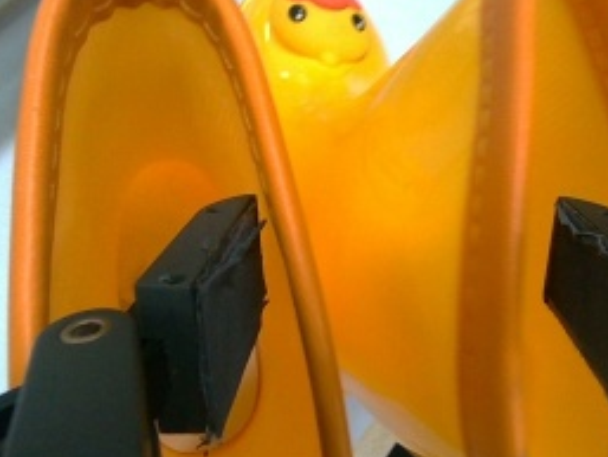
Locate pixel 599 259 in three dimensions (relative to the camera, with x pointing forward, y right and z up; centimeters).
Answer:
(8.5, 5.3, -0.5)

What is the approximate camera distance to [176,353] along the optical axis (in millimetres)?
81

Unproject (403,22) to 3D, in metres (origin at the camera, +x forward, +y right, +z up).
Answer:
(0.306, 0.060, 0.124)

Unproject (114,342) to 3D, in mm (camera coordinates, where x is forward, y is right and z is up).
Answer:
(72, -25, -15)

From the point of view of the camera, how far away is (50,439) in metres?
0.057

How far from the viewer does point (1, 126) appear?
0.839ft

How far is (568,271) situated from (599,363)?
0.019 m

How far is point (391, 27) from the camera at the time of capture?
304 millimetres

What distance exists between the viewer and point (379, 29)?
0.992 ft

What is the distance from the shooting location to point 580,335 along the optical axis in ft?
0.306

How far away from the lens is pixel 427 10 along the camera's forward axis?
0.310 metres

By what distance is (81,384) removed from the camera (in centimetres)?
6.5

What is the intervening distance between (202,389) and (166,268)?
1.9cm

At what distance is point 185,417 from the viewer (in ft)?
0.274
